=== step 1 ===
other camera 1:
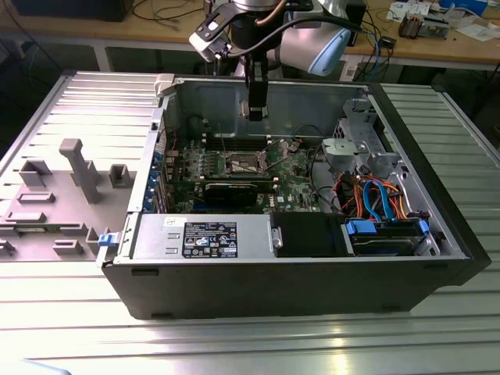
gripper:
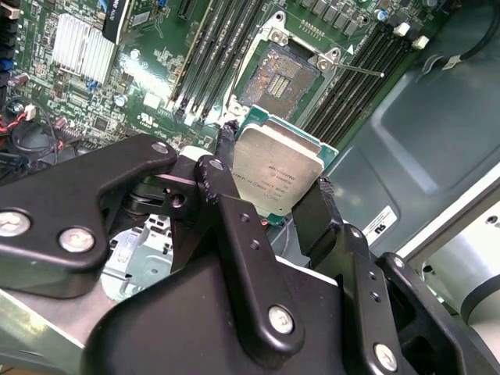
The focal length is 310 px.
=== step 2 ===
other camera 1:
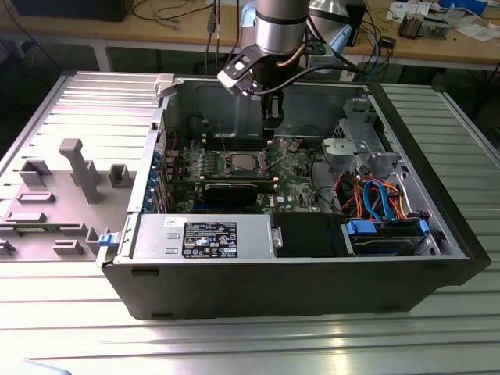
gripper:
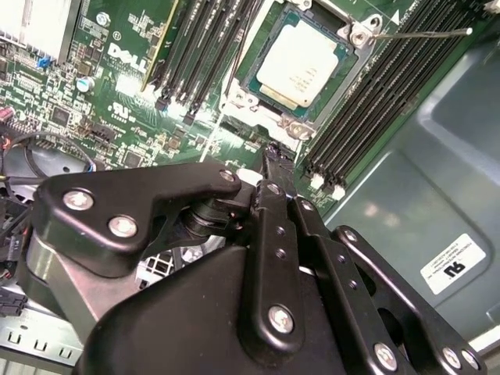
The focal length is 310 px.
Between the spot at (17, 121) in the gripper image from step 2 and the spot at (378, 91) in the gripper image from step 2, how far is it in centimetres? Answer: 26.2
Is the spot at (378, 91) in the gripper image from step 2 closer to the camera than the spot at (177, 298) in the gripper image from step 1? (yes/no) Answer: No.
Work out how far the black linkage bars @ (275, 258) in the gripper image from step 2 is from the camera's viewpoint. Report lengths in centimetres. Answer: 8.1
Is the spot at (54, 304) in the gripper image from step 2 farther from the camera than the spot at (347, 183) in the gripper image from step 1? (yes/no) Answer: No.
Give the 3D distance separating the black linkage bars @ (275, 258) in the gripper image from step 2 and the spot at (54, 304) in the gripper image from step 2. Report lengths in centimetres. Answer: 5.5
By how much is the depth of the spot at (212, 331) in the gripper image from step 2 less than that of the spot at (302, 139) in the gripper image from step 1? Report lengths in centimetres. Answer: 8.7
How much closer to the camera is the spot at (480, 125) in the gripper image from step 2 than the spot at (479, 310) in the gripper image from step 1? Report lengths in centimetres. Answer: 13.9
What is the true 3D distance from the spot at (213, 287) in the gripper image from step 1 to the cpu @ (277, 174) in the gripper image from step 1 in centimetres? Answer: 8.8
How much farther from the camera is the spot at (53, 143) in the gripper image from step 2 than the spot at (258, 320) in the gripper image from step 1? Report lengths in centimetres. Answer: 17.5
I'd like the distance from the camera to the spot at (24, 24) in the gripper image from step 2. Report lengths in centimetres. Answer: 18.6
